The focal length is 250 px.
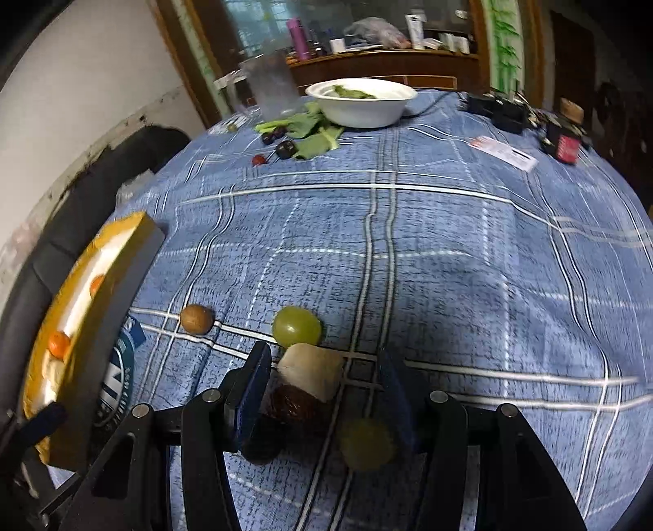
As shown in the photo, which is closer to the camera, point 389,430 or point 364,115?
point 389,430

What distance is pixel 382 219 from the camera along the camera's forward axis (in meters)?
0.18

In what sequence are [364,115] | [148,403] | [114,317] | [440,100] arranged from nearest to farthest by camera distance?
[148,403] < [114,317] < [364,115] < [440,100]

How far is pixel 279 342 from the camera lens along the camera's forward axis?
0.434 ft

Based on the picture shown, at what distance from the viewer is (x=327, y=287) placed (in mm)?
158

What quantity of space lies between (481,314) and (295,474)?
0.434 ft

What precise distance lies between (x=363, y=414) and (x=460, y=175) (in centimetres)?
21.0

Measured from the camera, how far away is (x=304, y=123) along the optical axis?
1.039 feet

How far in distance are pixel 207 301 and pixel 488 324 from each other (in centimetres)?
19.1

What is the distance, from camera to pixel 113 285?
0.587 feet

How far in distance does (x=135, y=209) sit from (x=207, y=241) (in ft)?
0.84

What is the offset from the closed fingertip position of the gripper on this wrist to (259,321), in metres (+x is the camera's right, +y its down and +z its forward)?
(-0.041, -0.011, 0.026)

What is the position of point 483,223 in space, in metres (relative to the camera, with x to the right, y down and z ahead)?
(0.116, -0.042, 0.151)

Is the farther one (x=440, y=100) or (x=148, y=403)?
(x=440, y=100)

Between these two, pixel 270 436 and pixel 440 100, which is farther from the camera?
pixel 440 100

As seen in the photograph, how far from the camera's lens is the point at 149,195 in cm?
34.2

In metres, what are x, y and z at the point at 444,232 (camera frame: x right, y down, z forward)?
(0.086, -0.035, 0.160)

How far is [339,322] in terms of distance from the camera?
0.470 ft

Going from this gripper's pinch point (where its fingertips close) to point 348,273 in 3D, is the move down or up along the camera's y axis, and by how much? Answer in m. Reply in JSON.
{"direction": "up", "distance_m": 0.042}

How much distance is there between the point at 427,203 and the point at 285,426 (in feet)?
0.58

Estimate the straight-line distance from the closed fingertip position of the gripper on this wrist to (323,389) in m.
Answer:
0.03

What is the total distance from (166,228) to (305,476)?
299 millimetres

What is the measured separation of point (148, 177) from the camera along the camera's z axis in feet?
2.23

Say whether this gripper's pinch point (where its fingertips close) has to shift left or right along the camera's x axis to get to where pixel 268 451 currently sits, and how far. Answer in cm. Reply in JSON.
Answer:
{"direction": "left", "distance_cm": 2.7}

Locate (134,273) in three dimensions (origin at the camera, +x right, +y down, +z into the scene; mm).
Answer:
(-196, -9, 207)

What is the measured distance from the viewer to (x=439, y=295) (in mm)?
137

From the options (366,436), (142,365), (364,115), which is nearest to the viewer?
(366,436)
